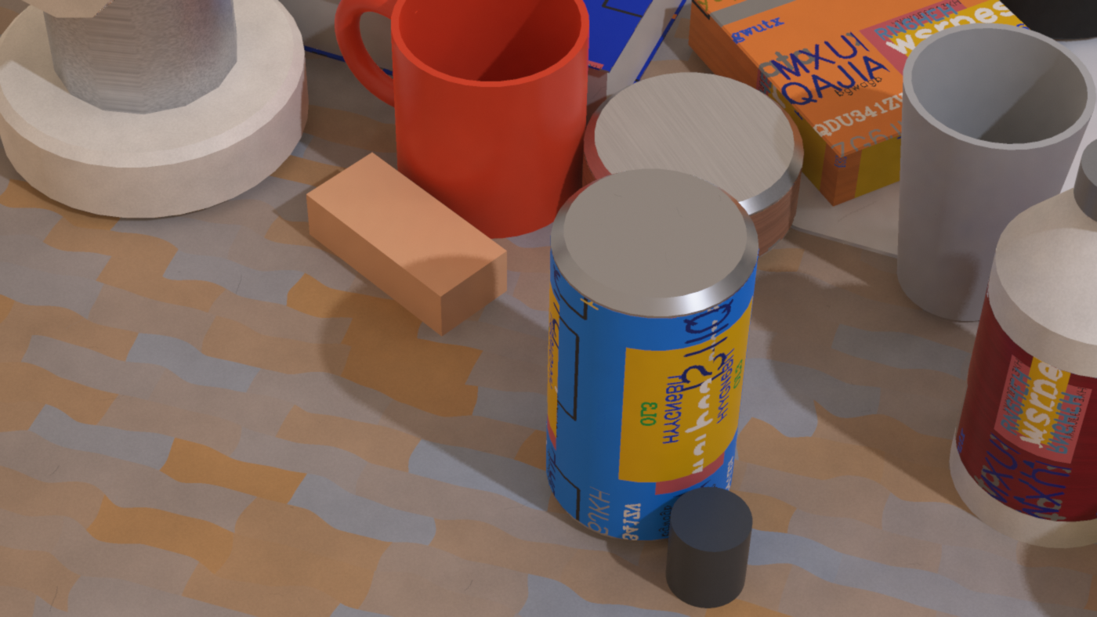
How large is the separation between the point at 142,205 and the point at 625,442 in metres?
0.244

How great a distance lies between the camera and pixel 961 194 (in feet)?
2.615

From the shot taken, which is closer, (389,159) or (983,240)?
(983,240)

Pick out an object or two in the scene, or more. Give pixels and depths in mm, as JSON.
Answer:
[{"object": "cup", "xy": [972, 174], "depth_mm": 787}, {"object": "block", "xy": [407, 243], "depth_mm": 848}]

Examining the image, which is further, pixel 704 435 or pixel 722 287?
pixel 704 435

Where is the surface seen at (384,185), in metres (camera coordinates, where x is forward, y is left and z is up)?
(0.869, 0.063, 0.047)

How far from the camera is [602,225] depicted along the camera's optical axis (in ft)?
2.341

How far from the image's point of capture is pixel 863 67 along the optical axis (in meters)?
0.908

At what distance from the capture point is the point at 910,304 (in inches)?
33.86

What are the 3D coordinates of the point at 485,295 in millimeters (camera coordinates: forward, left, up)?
(852, 24, 5)

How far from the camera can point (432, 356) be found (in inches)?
33.00

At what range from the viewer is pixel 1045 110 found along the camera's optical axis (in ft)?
2.712

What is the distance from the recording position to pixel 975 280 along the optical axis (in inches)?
32.75

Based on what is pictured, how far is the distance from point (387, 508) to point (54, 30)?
23.4 cm

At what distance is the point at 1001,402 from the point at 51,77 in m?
0.394

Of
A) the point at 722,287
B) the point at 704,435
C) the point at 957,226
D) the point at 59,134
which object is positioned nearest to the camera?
the point at 722,287

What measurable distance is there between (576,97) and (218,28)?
14.2cm

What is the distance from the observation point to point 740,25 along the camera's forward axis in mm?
925
